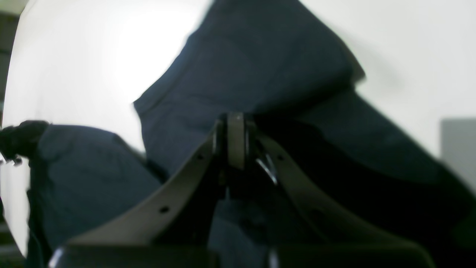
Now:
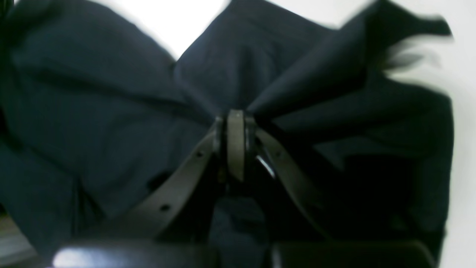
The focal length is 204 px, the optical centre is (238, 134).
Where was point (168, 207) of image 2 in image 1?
on the gripper
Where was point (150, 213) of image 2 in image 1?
on the gripper
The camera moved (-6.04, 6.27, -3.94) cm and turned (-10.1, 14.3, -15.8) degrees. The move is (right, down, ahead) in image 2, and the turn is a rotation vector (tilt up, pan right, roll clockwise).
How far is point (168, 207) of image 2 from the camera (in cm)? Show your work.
Match in image 1: it moves with the camera, so can't triangulate
Estimated depth ≈ 5.8 cm
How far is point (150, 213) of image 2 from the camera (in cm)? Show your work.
Match in image 1: it moves with the camera, so can't triangulate
Estimated depth ≈ 5.4 cm
